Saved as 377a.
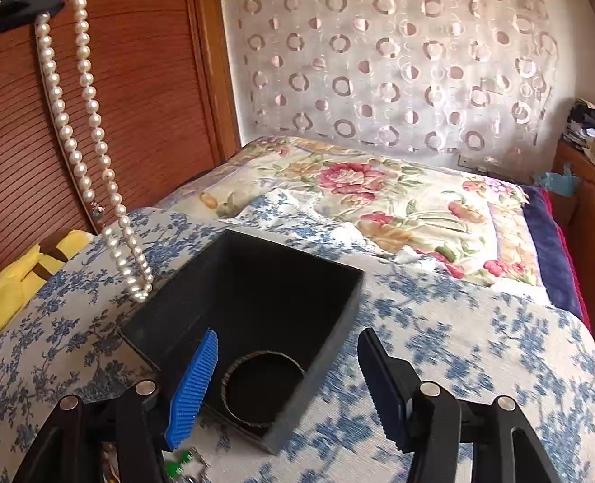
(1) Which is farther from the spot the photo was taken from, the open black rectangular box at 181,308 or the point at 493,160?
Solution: point at 493,160
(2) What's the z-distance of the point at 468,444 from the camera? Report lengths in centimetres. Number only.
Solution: 12.4
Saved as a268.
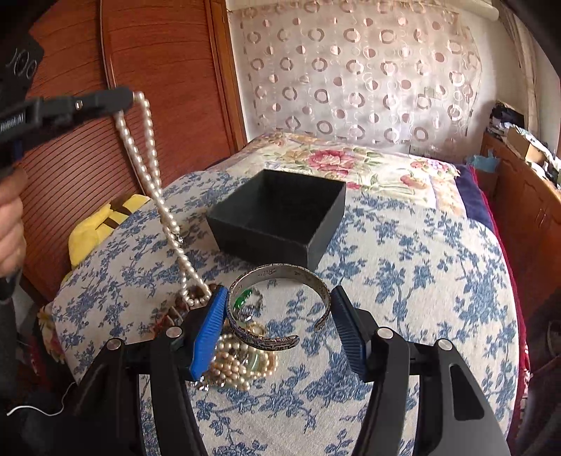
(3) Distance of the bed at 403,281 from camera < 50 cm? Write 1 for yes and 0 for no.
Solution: 1
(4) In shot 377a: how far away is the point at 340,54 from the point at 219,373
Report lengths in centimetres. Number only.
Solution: 199.4
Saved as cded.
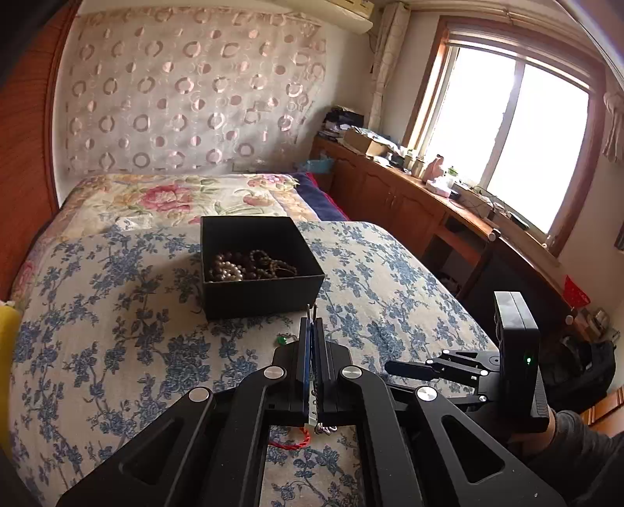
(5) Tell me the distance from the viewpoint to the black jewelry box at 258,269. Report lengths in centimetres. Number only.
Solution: 29.6
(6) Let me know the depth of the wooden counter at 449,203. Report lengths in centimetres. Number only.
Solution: 124.8
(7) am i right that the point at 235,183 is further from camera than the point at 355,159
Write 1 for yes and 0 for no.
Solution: 0
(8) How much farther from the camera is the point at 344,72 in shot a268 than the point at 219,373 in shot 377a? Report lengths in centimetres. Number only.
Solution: 124.8
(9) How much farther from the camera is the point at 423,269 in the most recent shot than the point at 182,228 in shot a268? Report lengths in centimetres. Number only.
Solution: 12.2
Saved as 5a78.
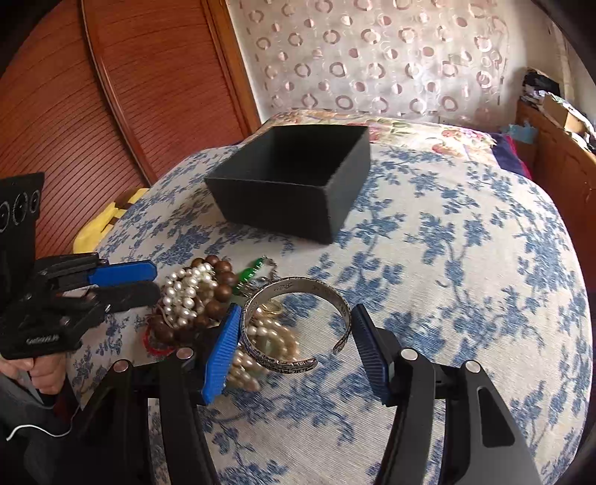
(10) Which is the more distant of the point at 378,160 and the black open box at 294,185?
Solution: point at 378,160
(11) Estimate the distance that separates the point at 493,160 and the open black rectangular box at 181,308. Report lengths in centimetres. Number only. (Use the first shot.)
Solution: 205.3
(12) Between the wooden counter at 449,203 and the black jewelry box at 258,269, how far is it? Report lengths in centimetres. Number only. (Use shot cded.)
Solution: 136.3
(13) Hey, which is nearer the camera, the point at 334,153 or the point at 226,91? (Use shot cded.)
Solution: point at 226,91
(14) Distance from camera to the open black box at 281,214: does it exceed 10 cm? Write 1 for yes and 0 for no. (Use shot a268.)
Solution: 1
